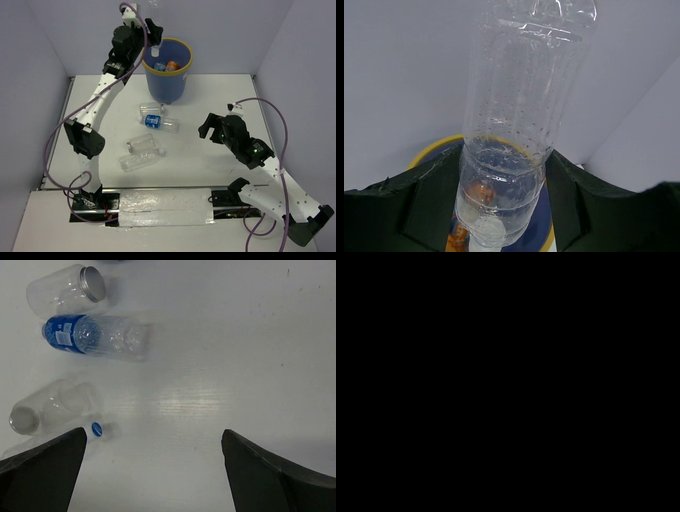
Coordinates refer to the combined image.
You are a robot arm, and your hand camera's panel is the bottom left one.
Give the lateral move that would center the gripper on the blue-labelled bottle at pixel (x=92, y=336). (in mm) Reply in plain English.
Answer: Centering the tool tip on the blue-labelled bottle at pixel (x=92, y=336) calls for a sideways translation of 109 mm left.
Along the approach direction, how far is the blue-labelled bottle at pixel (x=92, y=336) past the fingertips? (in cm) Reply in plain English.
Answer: For the fingertips to be even with the blue-labelled bottle at pixel (x=92, y=336), the arm must advance 25.3 cm.
